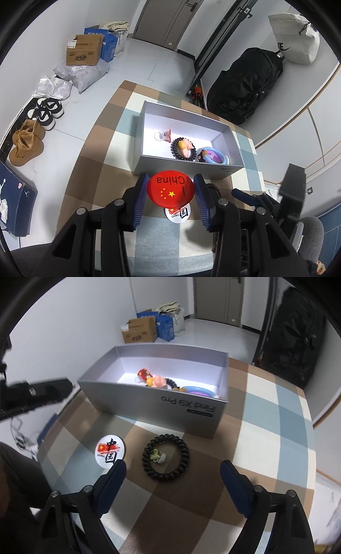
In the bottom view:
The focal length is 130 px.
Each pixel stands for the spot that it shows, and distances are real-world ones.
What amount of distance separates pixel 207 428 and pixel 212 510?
0.083 m

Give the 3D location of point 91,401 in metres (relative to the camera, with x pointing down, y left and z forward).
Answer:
(-0.035, 0.122, 0.165)

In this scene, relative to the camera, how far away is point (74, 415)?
7.14 inches

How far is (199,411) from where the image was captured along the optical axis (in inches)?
4.46

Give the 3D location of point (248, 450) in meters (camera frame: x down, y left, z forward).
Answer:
(0.029, -0.086, 0.134)

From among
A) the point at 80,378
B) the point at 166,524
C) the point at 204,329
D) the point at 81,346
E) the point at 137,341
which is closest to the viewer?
the point at 166,524

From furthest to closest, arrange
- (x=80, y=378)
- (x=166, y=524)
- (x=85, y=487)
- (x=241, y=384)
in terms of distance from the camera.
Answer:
(x=241, y=384), (x=80, y=378), (x=166, y=524), (x=85, y=487)

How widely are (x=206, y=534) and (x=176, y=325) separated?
5.211ft

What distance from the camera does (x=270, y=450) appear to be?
13.0cm

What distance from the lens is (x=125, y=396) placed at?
12.8cm

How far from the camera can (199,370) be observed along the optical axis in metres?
0.181

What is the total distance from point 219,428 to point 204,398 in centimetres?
6.8

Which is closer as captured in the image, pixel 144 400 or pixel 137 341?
pixel 144 400

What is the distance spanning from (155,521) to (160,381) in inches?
6.64

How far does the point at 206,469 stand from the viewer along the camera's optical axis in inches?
5.03

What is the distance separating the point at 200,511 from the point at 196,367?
18.2 centimetres

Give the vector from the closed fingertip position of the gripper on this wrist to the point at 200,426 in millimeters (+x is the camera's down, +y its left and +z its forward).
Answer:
(-35, -25, 3)

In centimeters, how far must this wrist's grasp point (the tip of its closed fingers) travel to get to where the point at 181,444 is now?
1.9

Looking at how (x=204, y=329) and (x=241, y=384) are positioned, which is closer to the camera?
(x=241, y=384)

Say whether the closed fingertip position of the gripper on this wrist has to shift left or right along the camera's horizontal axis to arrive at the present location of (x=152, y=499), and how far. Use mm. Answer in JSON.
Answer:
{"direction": "left", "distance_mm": 23}

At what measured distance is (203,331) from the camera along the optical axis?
1.364 metres

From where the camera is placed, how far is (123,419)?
0.556 ft

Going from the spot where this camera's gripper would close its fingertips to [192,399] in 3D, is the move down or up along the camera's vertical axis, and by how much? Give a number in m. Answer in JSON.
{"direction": "up", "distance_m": 0.057}

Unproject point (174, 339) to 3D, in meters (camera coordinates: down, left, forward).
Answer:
(-0.944, -0.012, 1.225)

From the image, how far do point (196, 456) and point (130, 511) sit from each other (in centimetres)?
9.2

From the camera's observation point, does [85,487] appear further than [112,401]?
No

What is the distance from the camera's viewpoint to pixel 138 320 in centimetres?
83.6
